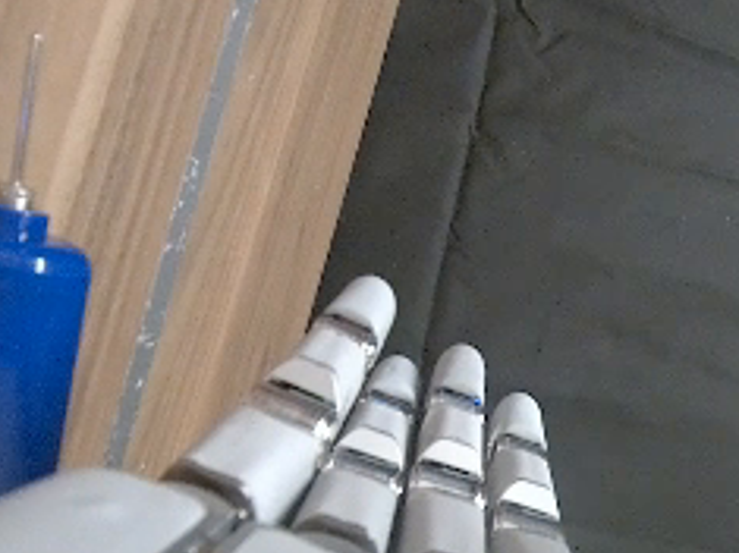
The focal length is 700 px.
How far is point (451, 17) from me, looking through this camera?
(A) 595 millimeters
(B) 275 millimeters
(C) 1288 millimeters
(A)
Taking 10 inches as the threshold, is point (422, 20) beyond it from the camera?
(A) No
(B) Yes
(B)
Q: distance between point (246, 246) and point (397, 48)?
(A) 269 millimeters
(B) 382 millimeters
(A)
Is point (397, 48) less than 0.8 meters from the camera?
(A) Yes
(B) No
(A)
